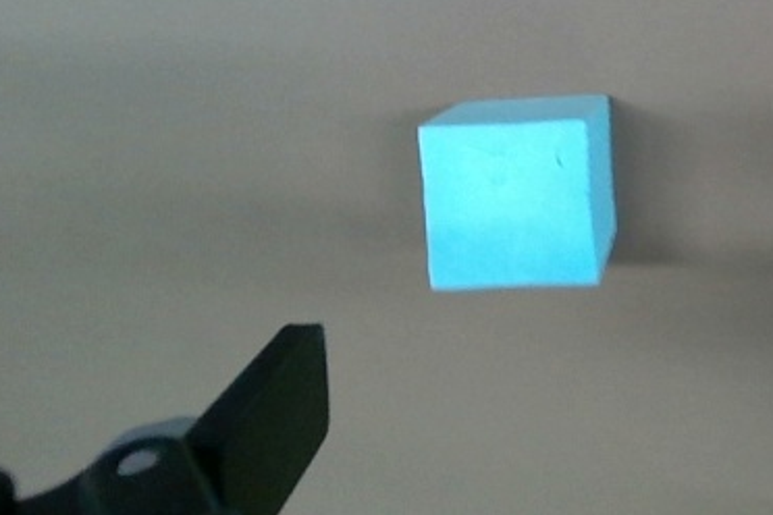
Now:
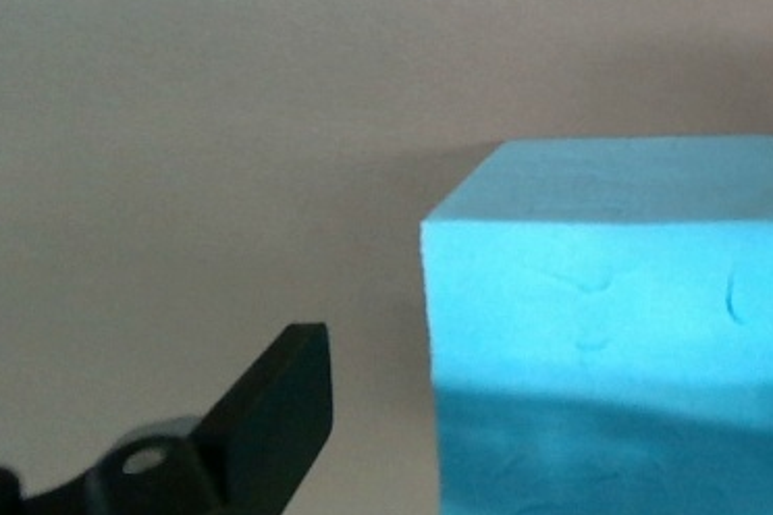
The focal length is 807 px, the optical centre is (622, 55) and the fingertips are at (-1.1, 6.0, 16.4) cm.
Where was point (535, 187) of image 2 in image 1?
[473, 114]
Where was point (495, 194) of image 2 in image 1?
[454, 117]
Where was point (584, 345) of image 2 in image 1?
[495, 182]
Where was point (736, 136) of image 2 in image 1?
[578, 95]
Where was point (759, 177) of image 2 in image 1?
[582, 108]
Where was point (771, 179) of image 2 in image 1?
[587, 108]
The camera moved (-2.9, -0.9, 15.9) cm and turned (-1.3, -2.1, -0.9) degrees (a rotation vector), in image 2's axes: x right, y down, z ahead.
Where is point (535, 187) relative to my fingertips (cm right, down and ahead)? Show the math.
In image 1: (473, 114)
Lens distortion: small
Without the rotation = (473, 114) rotated by (1.3, 2.1, 0.9) degrees = (503, 93)
Disparity in y = 93 - 187 = -94 px
Pixels from centre = 93 - 55 = 38 px
Depth = (focal length * move down - pixels from centre * move ahead) / disparity = (807 * (-0.9) - 38 * 15.9) / (-94) = (-726.3 - 604.2) / (-94) = -1330.5 / (-94) = 14.2 cm
Right of the camera = (x - centre x) * depth / focal length = (535 - 622) * 14.2 / 807 = -1.5 cm
Down from the camera = (y - centre y) * depth / focal length = (187 - 55) * 14.2 / 807 = 2.3 cm
From the fingertips = (right, down, depth) - fingertips = (-1.5, 2.3, 14.2) - (-1.1, 6.0, 16.4) = (-0.4, -3.7, -2.2) cm
Is that point where the fingertips would close? no
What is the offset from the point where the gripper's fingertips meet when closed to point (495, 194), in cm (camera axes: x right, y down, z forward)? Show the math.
In image 1: (454, 117)
Lens distortion: small
Without the rotation = (454, 117) rotated by (1.3, 2.1, 0.9) degrees = (484, 96)
Disparity in y = 96 - 194 = -98 px
Pixels from centre = 96 - 55 = 41 px
Depth = (focal length * move down - pixels from centre * move ahead) / disparity = (807 * (-0.9) - 41 * 15.9) / (-98) = (-726.3 - 651.9) / (-98) = -1378.2 / (-98) = 14.1 cm
Right of the camera = (x - centre x) * depth / focal length = (495 - 622) * 14.1 / 807 = -2.2 cm
Down from the camera = (y - centre y) * depth / focal length = (194 - 55) * 14.1 / 807 = 2.4 cm
From the fingertips = (right, down, depth) - fingertips = (-2.2, 2.4, 14.1) - (-1.1, 6.0, 16.4) = (-1.1, -3.6, -2.3) cm
Is that point where the fingertips would close? no
